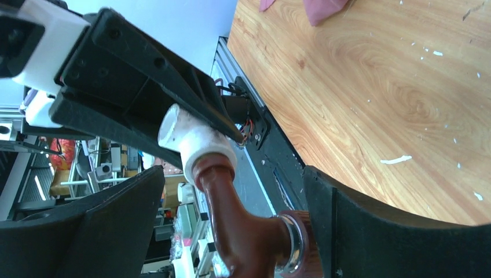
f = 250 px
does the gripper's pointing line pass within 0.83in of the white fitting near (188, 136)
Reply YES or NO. NO
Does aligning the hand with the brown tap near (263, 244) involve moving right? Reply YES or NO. YES
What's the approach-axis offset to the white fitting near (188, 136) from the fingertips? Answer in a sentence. The approach-axis offset between the TCP and the white fitting near (188, 136) is 32mm.
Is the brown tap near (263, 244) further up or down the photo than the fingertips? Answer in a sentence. The brown tap near (263, 244) is further down in the photo.
